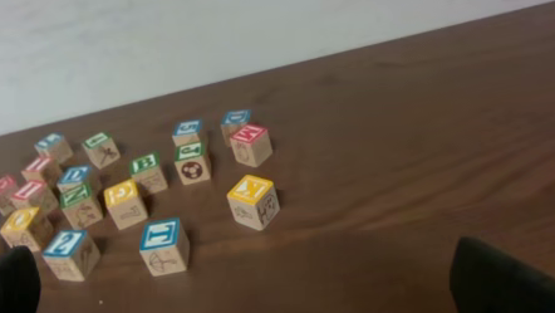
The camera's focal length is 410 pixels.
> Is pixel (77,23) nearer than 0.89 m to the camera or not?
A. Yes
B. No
A
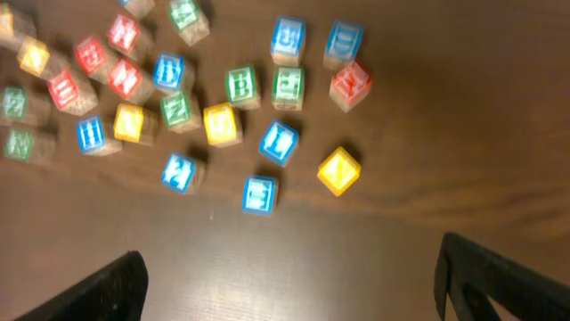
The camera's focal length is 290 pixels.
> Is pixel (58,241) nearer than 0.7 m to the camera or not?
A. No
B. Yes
B
